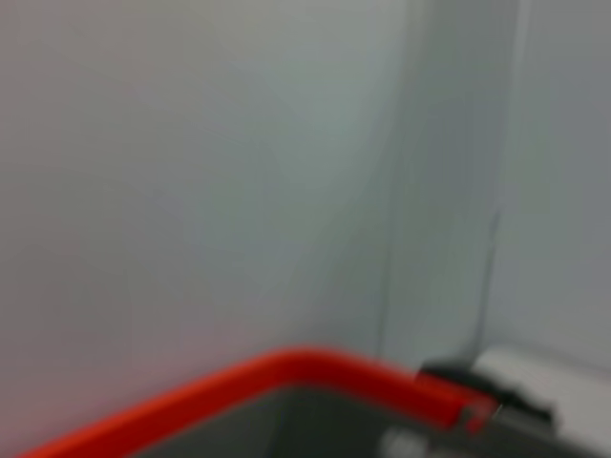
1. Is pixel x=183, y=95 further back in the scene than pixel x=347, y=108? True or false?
false
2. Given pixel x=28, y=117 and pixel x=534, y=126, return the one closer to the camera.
pixel x=28, y=117
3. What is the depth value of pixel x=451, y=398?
35.5 cm
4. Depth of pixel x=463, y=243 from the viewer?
73.0 cm
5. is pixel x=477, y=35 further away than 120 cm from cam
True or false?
false
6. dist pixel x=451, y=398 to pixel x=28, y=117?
27.7 cm
